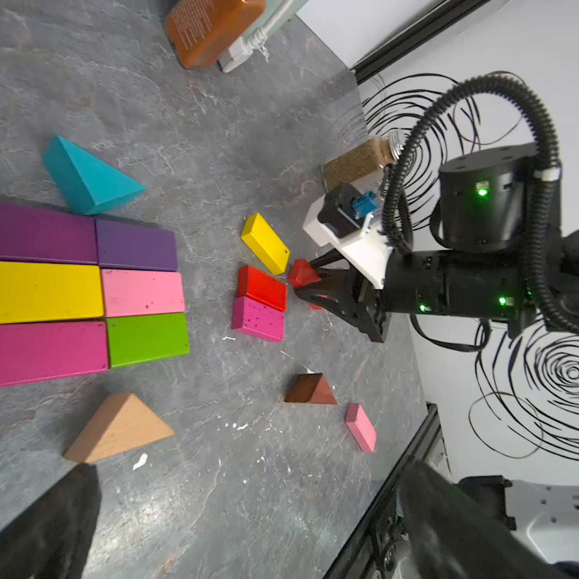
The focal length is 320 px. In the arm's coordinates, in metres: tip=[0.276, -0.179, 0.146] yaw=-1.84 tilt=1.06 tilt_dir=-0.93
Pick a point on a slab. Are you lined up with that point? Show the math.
Slab: pixel (24, 352)
Spot straight below the gripper: (79, 441)
Error right in the picture ~ -0.032 m
Error up in the picture ~ 0.042 m
Picture right, in the arm's axes = (cos(yaw), sin(yaw)) = (cos(-1.84), sin(-1.84)) = (-0.266, -0.964)
Picture up, in the arm's axes = (-sin(yaw), cos(yaw)) = (0.964, -0.266)
Move = error right * picture right + error up * picture up = -0.032 * (-0.266, -0.964) + 0.042 * (0.964, -0.266) = (0.049, 0.020) m
Goal = tip + move = (0.276, -0.179) + (0.049, 0.020) = (0.325, -0.159) m
Distance to move = sqrt(0.049**2 + 0.020**2) = 0.053 m
Lined up (within 0.02 m)? 0.053 >= 0.02, so no
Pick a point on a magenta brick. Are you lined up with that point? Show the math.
Magenta brick: pixel (256, 318)
Spot straight below the gripper: (79, 441)
Error right in the picture ~ 0.148 m
Error up in the picture ~ 0.088 m
Picture right, in the arm's axes = (cos(yaw), sin(yaw)) = (cos(-1.84), sin(-1.84)) = (-0.266, -0.964)
Picture up, in the arm's axes = (-sin(yaw), cos(yaw)) = (0.964, -0.266)
Move = error right * picture right + error up * picture up = 0.148 * (-0.266, -0.964) + 0.088 * (0.964, -0.266) = (0.045, -0.166) m
Goal = tip + move = (0.276, -0.179) + (0.045, -0.166) = (0.321, -0.345) m
Distance to move = sqrt(0.045**2 + (-0.166)**2) = 0.172 m
Lined up (within 0.02 m)? 0.172 >= 0.02, so no
